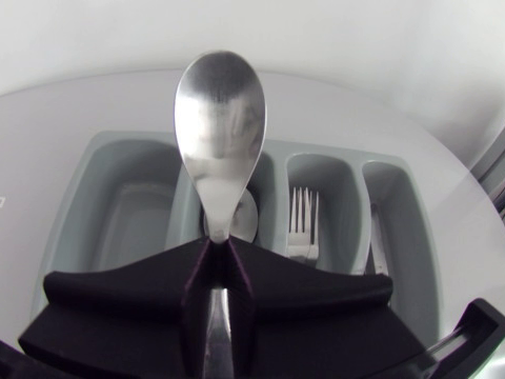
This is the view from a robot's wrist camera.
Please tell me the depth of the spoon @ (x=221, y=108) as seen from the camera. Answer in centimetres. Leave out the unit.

9

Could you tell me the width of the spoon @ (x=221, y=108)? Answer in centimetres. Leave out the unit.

3

